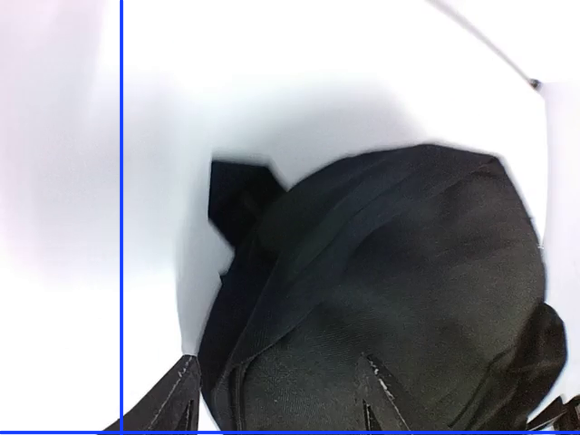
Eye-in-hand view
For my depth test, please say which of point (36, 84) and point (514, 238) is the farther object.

point (514, 238)

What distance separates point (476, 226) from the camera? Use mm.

170

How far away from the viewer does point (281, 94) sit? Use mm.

201

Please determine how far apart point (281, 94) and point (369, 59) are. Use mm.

98

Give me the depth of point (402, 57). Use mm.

257

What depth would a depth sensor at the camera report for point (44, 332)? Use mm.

138

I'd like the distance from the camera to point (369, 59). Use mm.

237

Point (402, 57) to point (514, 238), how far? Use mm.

192

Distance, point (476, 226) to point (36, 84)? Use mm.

279

